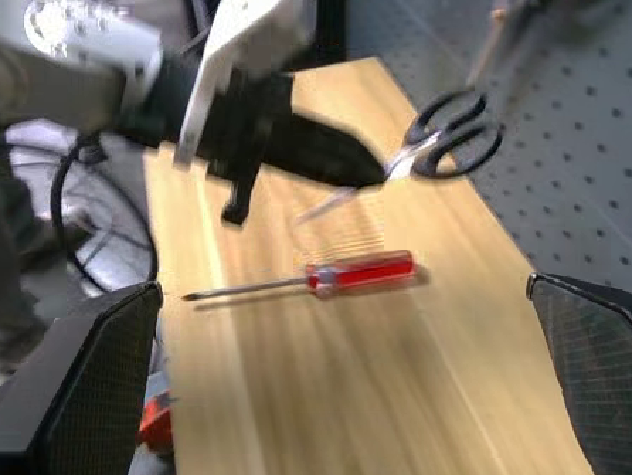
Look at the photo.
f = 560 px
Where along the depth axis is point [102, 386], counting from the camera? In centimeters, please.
7.5 centimetres.
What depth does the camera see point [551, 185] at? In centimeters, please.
38.2 centimetres.
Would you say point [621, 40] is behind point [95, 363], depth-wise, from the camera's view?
Yes.
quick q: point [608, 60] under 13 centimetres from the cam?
No.
